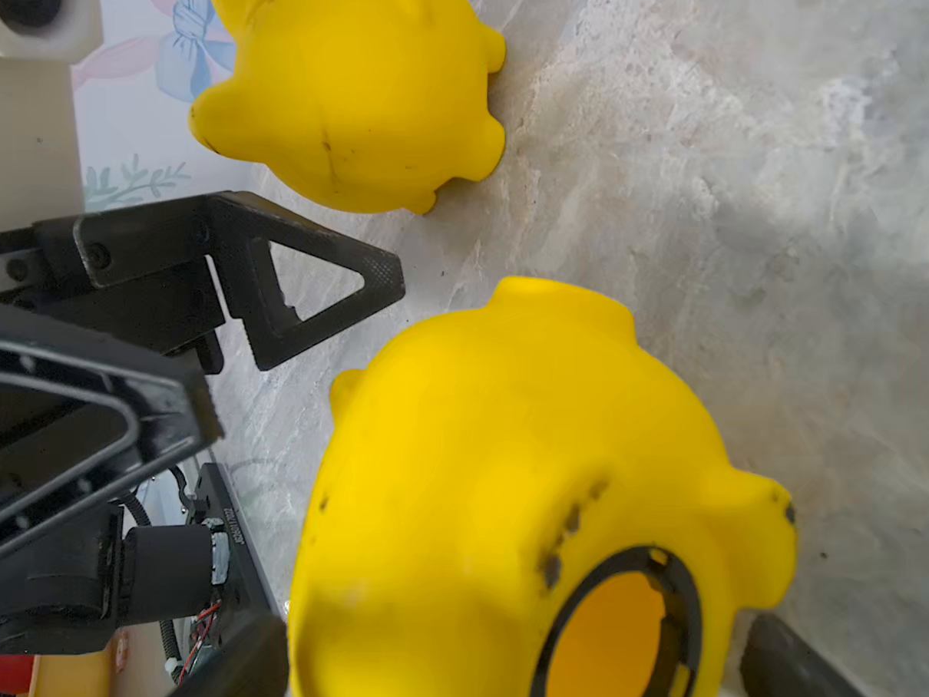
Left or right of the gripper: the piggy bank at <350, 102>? Left.
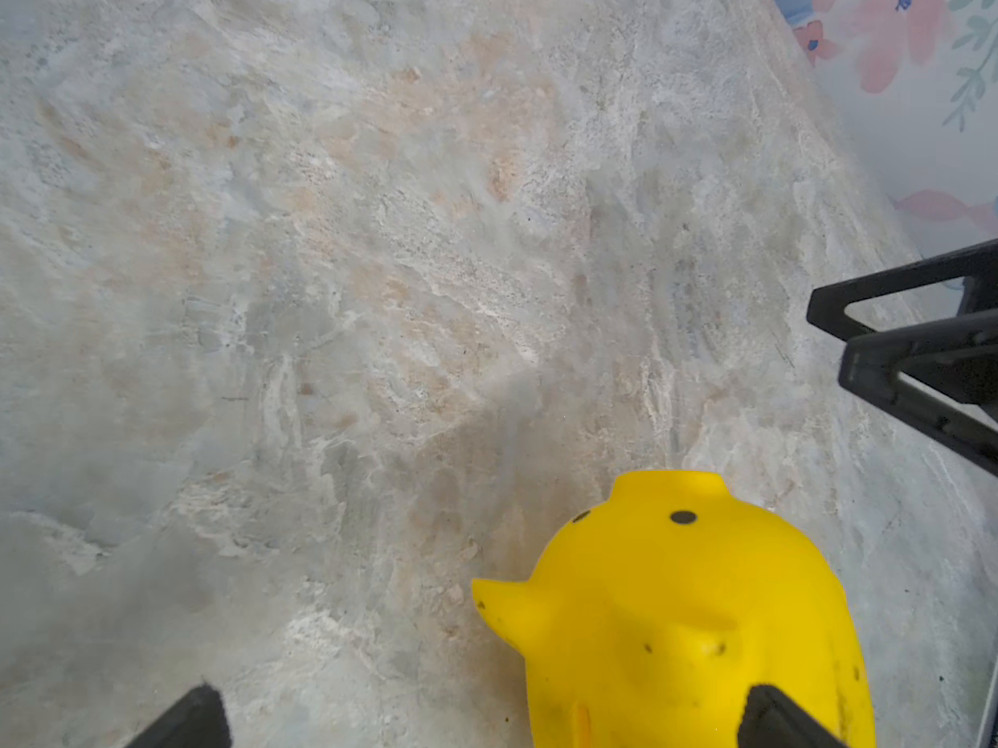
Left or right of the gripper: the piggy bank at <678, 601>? Right.
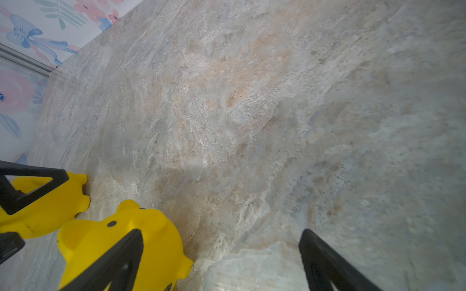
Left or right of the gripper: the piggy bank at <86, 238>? Left.
